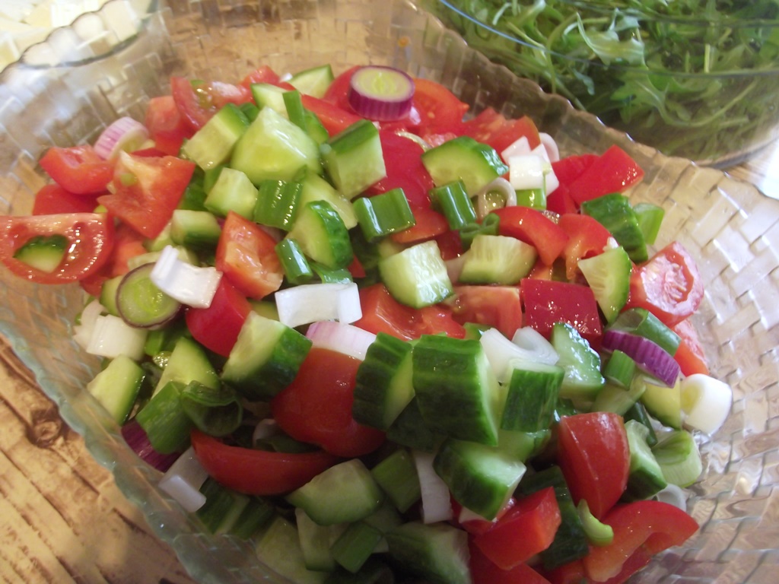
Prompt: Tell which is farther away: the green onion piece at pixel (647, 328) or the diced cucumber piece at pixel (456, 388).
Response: the green onion piece

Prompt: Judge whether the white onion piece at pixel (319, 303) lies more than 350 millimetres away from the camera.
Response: no

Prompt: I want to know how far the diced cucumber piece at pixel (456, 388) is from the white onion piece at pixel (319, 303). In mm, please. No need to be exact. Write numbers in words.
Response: fifty-eight millimetres

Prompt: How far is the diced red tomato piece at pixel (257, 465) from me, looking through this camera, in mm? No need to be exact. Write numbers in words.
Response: two hundred fifteen millimetres

